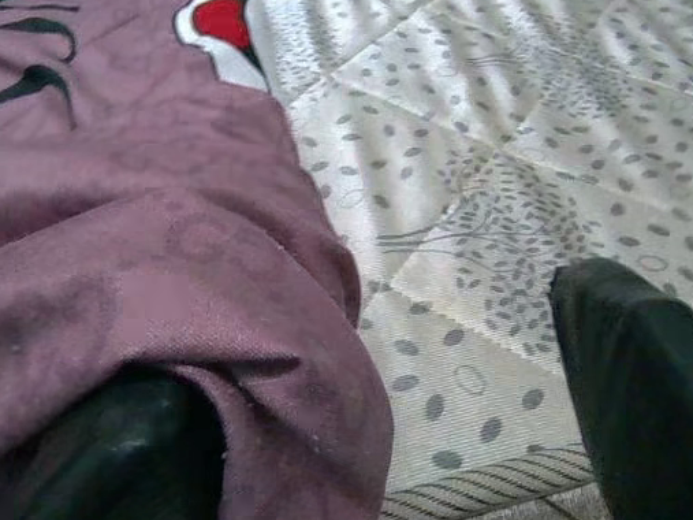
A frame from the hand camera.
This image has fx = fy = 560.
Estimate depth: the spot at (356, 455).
89 millimeters
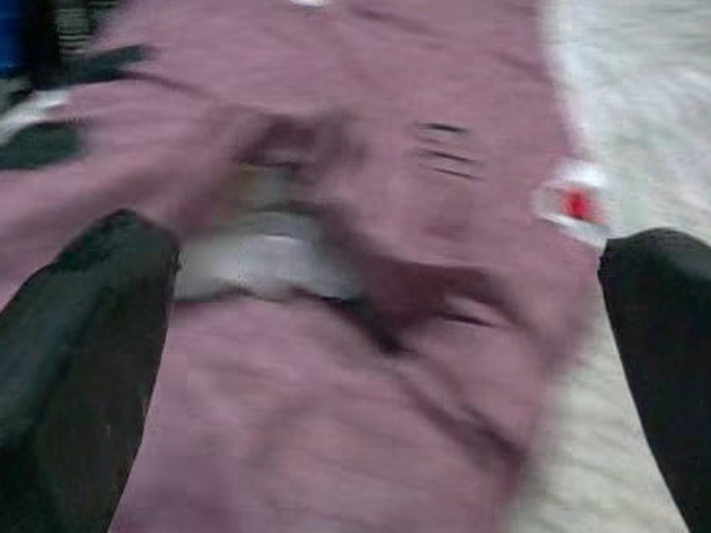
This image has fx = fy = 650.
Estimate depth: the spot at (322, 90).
533 millimeters
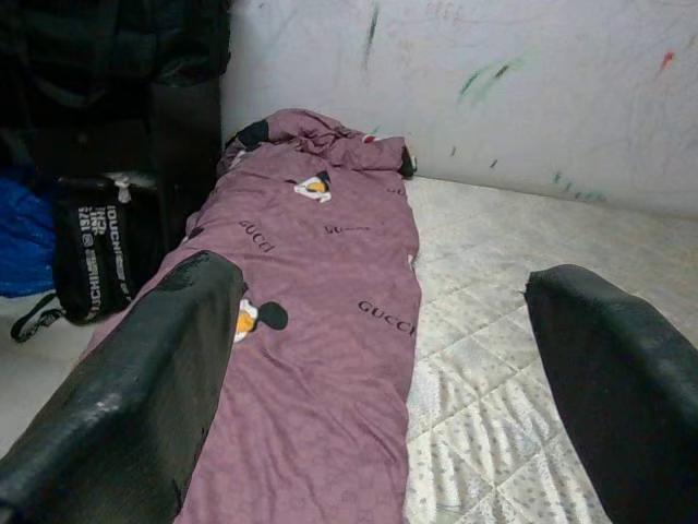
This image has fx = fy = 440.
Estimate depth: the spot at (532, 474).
539 millimeters
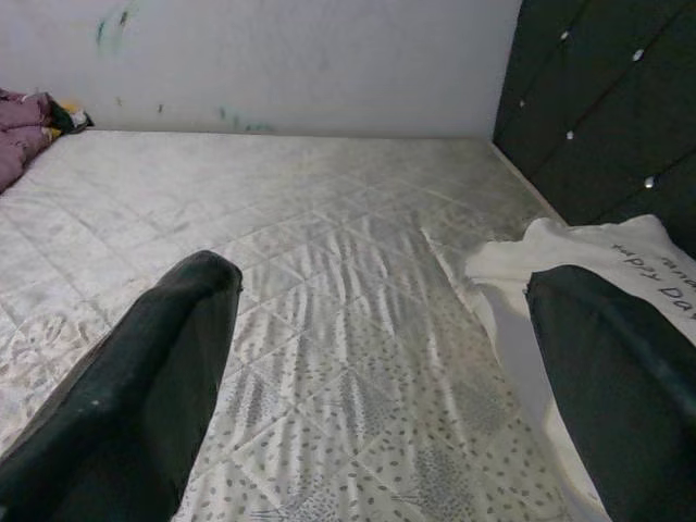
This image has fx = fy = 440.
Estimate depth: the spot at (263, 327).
699 millimeters
